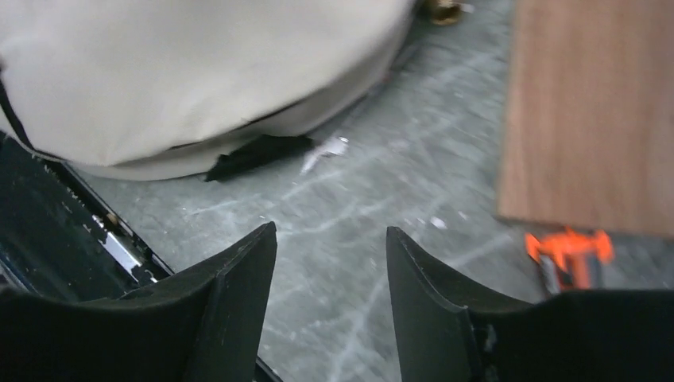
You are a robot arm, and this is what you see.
- Determine the axial distance between the fingertips and the small orange clip at pixel <568, 251>. Give it in inches.
= 0.3
- Forward distance along the tool axis, fingertips to the brown wooden board at pixel <588, 111>? Give it in inches.
= 3.2
- Which way should the end effector shift to line up with the brown wooden board at pixel <588, 111>, left or right?
= right
- Sideways move to line up with the small orange clip at pixel <568, 251>, please. Give it in inches. Count left as positive.
= -4.8
